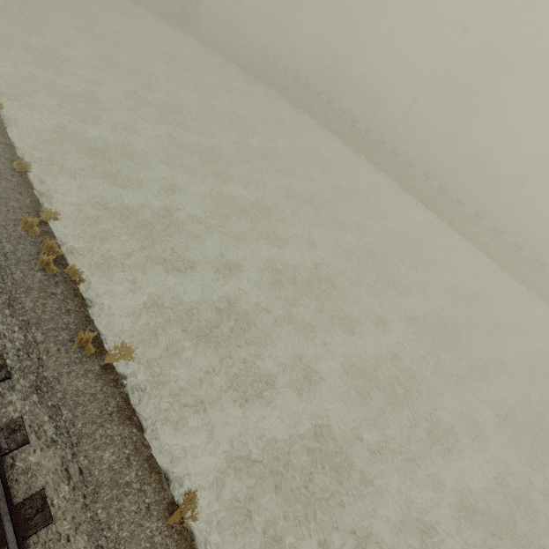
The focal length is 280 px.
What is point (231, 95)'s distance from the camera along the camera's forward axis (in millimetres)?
25105

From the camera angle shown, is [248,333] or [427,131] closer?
[248,333]

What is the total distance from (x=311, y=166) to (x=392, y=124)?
87.2 ft

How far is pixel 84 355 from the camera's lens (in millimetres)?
6811

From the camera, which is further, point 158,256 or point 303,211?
point 303,211

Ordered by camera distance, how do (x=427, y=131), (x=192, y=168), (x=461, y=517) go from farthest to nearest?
(x=427, y=131)
(x=192, y=168)
(x=461, y=517)

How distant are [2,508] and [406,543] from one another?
933 cm

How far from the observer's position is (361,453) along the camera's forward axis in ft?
29.3

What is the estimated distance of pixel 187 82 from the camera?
23.1 m

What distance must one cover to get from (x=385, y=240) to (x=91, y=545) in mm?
18600

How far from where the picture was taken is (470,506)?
9.07 m

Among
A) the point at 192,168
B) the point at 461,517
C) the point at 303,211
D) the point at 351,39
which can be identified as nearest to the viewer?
the point at 461,517

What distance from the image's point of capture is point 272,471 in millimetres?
7681

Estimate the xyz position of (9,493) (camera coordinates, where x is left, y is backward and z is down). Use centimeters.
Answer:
(446, -476, 369)

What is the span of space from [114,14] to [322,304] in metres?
34.7

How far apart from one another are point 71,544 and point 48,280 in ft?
19.2

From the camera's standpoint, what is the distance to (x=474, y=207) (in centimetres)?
2887

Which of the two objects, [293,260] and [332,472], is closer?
[332,472]

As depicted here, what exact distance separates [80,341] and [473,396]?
48.8 ft

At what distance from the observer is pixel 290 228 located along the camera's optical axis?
50.9 ft
